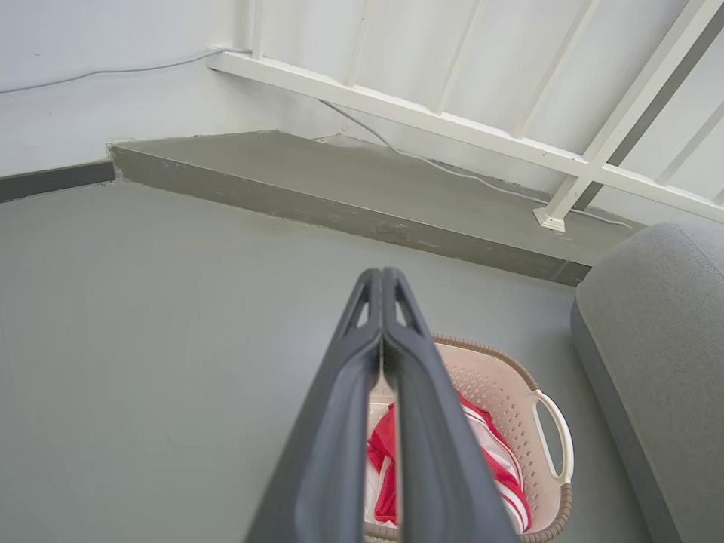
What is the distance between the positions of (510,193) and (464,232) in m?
0.310

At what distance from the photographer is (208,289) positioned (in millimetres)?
620

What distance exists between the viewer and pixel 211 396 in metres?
0.505

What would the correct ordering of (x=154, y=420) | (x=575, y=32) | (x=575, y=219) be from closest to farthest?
(x=154, y=420)
(x=575, y=32)
(x=575, y=219)

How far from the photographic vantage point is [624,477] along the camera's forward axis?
0.563 m

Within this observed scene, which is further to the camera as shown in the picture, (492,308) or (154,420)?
(492,308)

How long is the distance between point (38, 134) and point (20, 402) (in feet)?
1.479

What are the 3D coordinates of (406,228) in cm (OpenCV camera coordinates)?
(9.9, -9.5, 80.0)

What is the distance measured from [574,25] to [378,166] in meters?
0.492

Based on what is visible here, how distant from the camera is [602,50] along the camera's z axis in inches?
33.96

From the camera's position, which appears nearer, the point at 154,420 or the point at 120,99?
the point at 154,420

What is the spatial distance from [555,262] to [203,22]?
888mm

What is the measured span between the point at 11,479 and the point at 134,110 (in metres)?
0.611

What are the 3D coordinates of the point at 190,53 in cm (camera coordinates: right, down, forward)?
(-32.3, -41.2, 66.6)

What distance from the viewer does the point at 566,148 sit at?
104.8 cm

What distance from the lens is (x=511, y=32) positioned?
84.6 centimetres

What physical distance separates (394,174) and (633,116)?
0.531 m

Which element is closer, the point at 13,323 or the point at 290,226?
the point at 13,323

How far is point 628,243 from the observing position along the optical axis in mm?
609

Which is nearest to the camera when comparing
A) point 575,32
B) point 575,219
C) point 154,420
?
point 154,420

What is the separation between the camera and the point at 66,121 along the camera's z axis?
615 mm

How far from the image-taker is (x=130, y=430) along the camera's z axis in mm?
451

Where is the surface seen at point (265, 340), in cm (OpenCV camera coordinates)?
(-15.2, 10.8, 58.3)
